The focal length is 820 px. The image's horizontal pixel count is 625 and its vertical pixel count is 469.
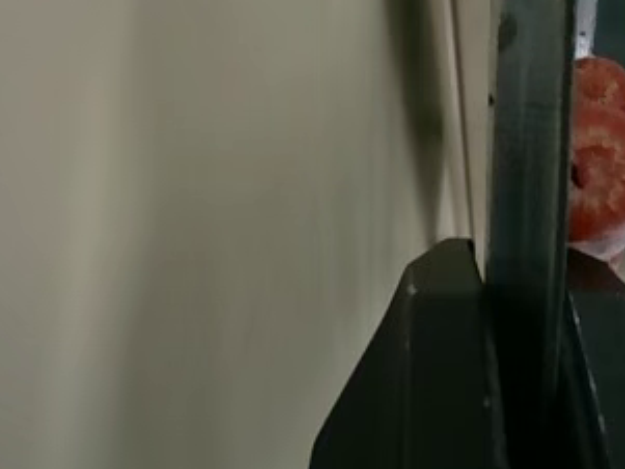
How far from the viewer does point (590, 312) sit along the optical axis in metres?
0.068

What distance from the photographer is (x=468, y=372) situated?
0.064 m

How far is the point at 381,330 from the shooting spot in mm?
75

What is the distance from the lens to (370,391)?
6.9cm

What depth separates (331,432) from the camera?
0.068 m

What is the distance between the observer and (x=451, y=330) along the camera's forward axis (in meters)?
0.068

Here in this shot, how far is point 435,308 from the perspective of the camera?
0.071 m
